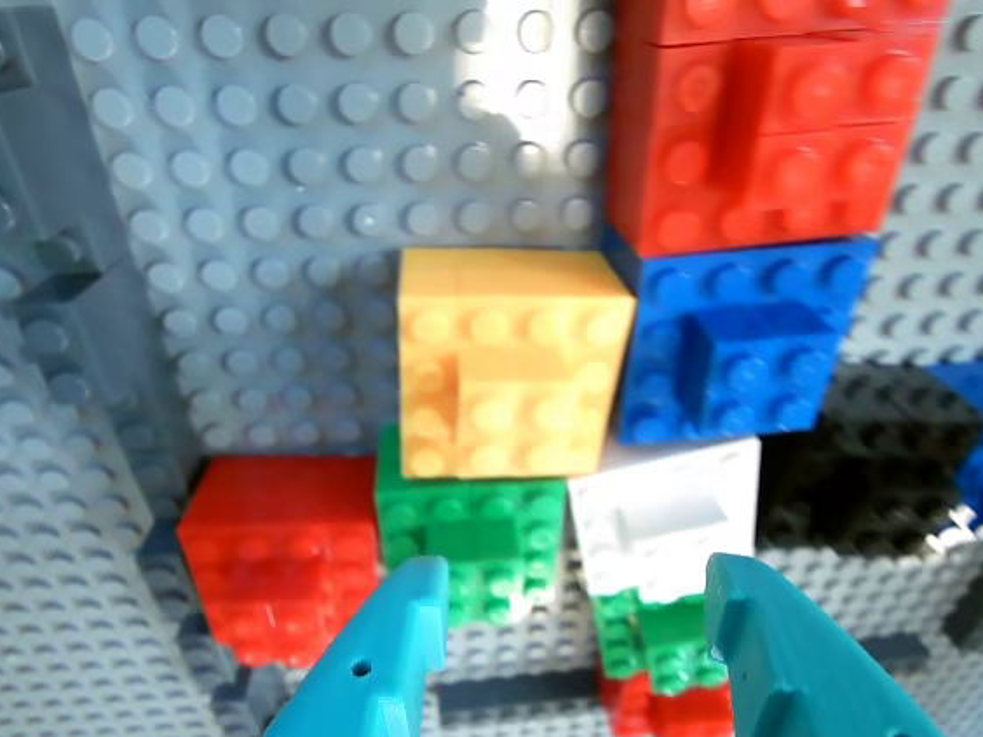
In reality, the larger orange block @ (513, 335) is 29 millimetres wide.
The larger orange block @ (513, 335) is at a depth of 78 millimetres.
